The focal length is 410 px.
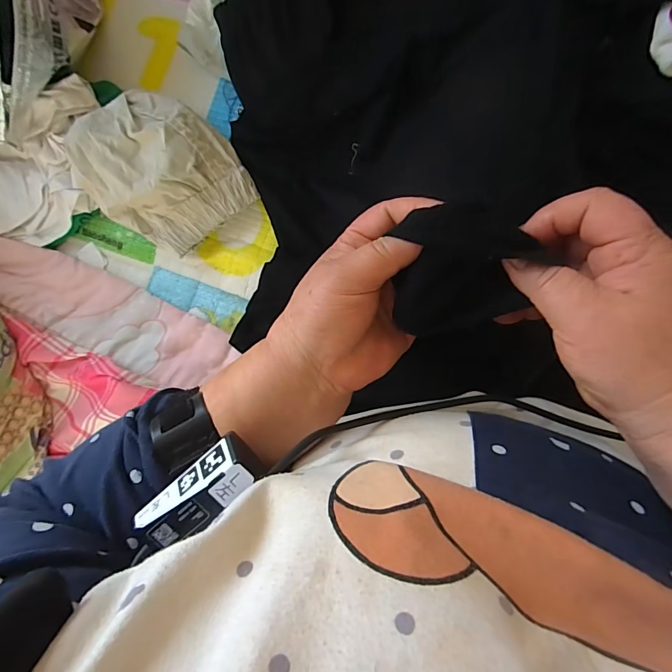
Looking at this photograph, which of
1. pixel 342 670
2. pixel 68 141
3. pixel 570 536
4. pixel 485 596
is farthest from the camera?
pixel 68 141

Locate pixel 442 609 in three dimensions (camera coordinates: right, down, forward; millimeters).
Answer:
(38, 97, 145)

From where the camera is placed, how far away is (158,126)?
1.568 ft

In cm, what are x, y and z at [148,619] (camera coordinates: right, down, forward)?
(-6.5, 9.8, 14.1)

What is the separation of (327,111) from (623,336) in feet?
1.35

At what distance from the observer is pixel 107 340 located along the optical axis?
53.6cm

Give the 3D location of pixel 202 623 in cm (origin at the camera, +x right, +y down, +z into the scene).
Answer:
(-4.8, 10.3, 14.6)

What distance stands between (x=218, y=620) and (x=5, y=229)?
24.89 inches

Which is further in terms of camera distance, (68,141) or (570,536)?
(68,141)

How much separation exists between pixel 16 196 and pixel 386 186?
1.609ft

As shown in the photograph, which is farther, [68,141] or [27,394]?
[27,394]

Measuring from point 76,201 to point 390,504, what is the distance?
0.57 m

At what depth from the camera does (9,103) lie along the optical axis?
491 millimetres

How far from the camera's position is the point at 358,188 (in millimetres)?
480

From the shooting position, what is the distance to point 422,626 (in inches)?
5.54

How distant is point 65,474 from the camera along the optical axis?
24.8 centimetres

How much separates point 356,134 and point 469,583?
0.45 meters

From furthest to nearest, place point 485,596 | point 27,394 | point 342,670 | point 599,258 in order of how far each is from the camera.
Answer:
1. point 27,394
2. point 599,258
3. point 485,596
4. point 342,670

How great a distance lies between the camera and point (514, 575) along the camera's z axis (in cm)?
17.1

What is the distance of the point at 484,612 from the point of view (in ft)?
0.49

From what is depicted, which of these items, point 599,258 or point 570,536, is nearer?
point 570,536

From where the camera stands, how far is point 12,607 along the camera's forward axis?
133mm

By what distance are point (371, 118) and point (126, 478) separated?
0.43 m
